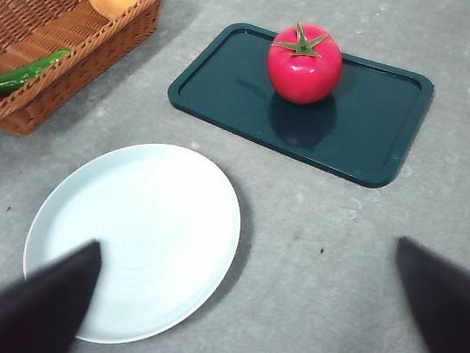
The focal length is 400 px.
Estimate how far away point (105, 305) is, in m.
0.324
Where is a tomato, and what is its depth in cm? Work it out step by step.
Location: (303, 65)
Opposite edges: (304, 24), (304, 103)
Apparent size = 103 - 24 = 79 px
Actual size ≈ 8.2 cm
Depth = focal length × actual size / apparent size = 400 × 8.2 / 79 = 41.5 cm
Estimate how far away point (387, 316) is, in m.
0.309
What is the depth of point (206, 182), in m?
0.383
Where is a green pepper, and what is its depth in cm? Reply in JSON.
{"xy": [9, 81], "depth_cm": 45.1}
